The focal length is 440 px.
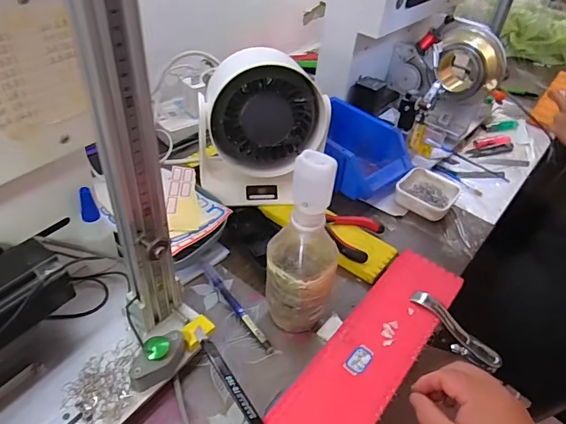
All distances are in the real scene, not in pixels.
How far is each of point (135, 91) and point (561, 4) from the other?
166.1 cm

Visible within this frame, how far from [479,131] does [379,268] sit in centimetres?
46.5

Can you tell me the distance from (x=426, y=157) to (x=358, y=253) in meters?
0.268

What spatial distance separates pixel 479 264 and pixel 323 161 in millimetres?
547

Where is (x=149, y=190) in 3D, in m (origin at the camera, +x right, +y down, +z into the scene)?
(-0.108, -0.018, 0.359)

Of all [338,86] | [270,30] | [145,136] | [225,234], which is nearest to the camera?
[145,136]

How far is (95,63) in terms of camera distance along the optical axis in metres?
0.271

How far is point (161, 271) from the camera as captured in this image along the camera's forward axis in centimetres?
42.3

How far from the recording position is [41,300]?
37.4 centimetres

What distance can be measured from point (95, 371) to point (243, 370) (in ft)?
0.460

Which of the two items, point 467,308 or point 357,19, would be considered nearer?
point 357,19

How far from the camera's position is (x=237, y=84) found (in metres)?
0.534

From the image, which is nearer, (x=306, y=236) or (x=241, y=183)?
(x=306, y=236)

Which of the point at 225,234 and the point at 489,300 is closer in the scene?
the point at 225,234

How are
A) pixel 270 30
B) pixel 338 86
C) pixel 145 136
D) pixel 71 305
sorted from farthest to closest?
pixel 270 30
pixel 338 86
pixel 71 305
pixel 145 136

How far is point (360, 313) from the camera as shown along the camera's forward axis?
0.491 meters

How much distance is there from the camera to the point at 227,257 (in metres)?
0.563

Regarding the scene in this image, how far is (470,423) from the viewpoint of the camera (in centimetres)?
37.0

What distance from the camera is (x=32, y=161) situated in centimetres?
36.2

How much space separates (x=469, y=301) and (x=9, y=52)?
0.778m

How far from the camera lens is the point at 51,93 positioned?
0.342 metres

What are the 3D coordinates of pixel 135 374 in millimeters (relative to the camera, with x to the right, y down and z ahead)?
(-131, 145, 395)

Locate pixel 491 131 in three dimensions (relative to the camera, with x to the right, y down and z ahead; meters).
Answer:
(0.404, -0.157, 0.859)
